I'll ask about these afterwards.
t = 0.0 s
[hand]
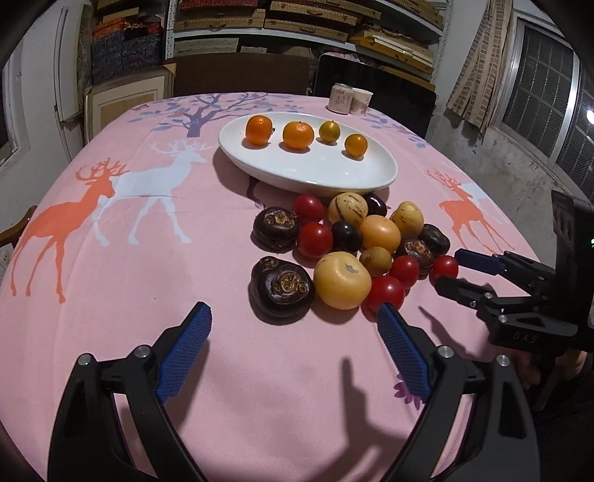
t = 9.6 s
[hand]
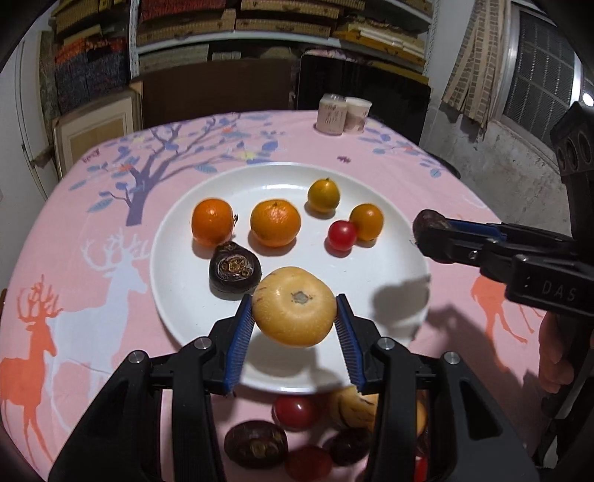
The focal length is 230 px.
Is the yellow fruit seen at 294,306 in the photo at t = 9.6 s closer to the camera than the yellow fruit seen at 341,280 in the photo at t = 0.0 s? Yep
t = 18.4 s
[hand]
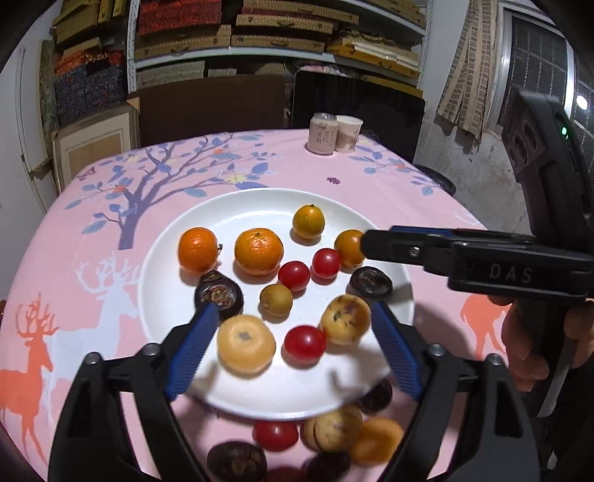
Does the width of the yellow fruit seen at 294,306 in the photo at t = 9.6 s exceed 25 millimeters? Yep
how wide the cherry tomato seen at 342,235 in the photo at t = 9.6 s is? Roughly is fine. 29 millimeters
